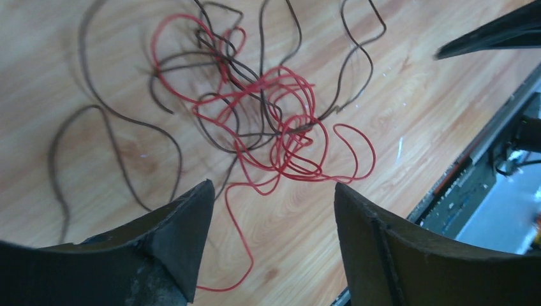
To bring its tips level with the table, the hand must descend 7.1cm.
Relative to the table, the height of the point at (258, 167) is 0.0cm.
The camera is 18.8cm above the table.
